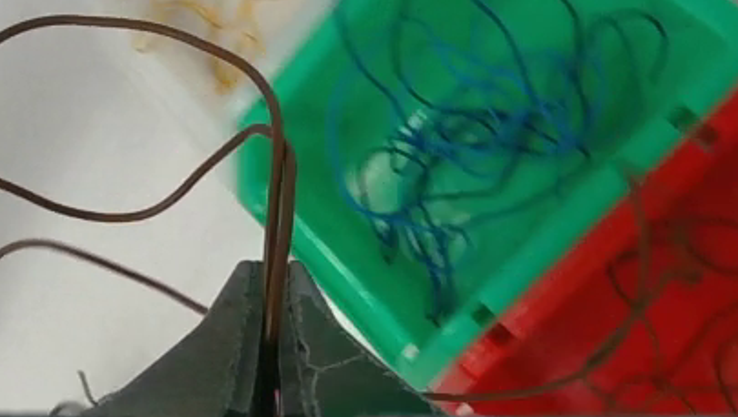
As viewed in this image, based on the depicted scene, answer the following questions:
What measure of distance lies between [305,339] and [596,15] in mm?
262

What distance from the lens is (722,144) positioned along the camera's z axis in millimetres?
248

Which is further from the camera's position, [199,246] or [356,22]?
[199,246]

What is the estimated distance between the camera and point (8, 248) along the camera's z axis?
448 mm

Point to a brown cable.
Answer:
(277, 219)

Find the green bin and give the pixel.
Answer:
(338, 266)

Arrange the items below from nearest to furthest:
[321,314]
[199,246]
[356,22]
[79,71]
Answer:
1. [321,314]
2. [356,22]
3. [199,246]
4. [79,71]

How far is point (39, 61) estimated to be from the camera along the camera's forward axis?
1.446 feet

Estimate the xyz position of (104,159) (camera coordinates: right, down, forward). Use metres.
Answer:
(-0.147, -0.027, 0.424)

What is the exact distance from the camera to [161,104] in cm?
40.7

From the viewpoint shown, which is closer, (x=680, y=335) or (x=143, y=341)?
(x=680, y=335)

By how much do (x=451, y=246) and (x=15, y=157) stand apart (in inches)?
10.52

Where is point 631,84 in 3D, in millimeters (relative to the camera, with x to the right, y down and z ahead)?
(100, -48, 315)

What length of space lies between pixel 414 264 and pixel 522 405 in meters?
0.073

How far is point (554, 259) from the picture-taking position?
26.5 centimetres

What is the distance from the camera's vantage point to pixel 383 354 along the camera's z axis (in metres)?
0.323

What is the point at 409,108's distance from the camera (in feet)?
1.154

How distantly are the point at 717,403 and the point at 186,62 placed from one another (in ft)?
0.915

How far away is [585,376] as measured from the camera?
1.096 feet
